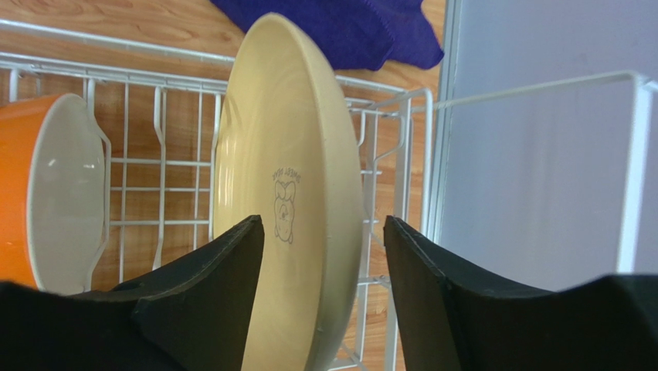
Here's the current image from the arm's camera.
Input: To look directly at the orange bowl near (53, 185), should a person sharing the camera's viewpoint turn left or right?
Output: left
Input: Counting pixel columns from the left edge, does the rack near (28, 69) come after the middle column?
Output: no
